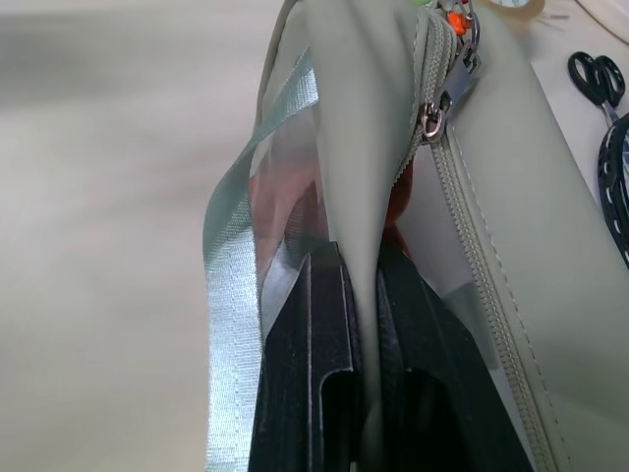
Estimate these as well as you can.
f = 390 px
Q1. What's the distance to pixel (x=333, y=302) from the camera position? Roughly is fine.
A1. 3 inches

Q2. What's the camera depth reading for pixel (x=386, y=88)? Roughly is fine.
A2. 4 inches

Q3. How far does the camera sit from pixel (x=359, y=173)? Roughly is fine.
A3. 3 inches

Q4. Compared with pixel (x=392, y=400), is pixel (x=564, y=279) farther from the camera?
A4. yes

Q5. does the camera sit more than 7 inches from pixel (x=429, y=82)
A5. no

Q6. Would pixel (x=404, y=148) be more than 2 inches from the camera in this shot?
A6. yes

